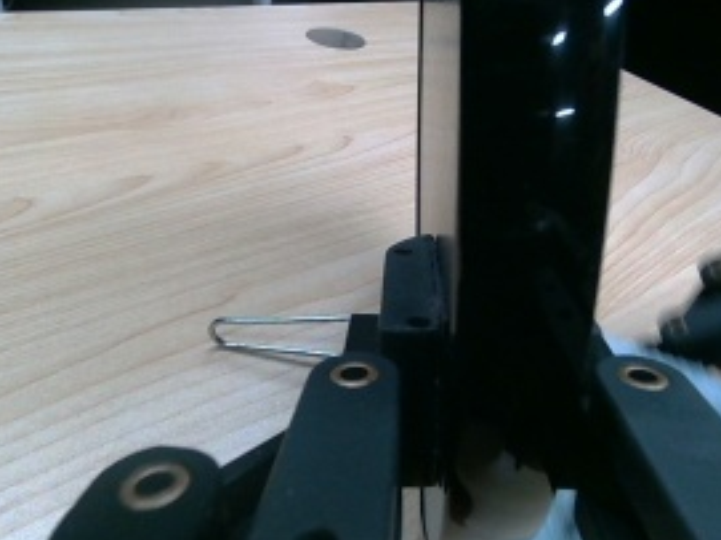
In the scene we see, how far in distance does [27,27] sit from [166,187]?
0.21 m

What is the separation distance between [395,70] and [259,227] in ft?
0.76

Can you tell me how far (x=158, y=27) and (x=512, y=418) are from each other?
44.7 centimetres

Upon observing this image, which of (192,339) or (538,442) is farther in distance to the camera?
(192,339)

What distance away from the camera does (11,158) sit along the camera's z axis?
0.915 ft

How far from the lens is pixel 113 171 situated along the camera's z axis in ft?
0.93

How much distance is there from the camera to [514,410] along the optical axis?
0.222 feet

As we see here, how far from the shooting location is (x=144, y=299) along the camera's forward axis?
22.2cm

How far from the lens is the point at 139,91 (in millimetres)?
349

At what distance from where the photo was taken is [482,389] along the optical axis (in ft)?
0.22

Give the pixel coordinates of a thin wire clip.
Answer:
(275, 333)

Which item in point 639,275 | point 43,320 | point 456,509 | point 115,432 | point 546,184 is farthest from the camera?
point 639,275

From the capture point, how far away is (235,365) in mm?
204

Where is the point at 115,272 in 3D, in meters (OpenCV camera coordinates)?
(-0.094, 0.001, 0.231)

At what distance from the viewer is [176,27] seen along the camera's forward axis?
1.442 feet

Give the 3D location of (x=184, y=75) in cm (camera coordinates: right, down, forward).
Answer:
(-11.2, -12.5, 37.6)

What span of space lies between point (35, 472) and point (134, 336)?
5.3 centimetres

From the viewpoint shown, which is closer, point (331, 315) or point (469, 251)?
point (469, 251)
